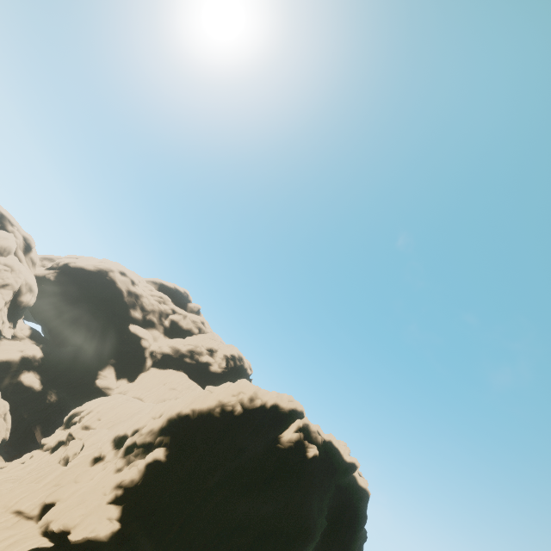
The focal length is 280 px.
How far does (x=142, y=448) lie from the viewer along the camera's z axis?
2789 centimetres

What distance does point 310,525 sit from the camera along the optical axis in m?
28.7

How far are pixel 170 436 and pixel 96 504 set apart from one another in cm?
714

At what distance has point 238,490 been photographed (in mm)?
26312

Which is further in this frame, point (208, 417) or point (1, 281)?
point (1, 281)

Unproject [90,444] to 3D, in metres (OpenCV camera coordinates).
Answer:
(-21.66, 19.84, 32.31)

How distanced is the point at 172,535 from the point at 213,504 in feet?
13.9

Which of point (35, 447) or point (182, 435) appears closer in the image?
point (182, 435)

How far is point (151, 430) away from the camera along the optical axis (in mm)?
28750

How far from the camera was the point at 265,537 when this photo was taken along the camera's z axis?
88.2ft

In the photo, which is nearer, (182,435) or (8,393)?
(182,435)

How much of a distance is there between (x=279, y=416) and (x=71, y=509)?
19584mm

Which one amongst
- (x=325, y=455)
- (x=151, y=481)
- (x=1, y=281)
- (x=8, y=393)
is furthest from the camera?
(x=8, y=393)

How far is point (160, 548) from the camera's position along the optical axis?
1001 inches

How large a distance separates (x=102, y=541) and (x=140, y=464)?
18.2 feet

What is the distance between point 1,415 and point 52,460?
119 ft

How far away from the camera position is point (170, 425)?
2850 centimetres

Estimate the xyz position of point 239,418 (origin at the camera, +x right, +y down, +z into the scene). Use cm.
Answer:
(-384, 1542, 2964)

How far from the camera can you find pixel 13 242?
247ft

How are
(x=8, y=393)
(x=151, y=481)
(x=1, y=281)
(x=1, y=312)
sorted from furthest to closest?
(x=8, y=393) → (x=1, y=281) → (x=1, y=312) → (x=151, y=481)

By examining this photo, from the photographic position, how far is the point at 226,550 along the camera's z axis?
26734mm

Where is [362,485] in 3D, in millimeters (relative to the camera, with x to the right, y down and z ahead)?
(11836, 28796, 37688)

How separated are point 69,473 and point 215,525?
15.5 meters
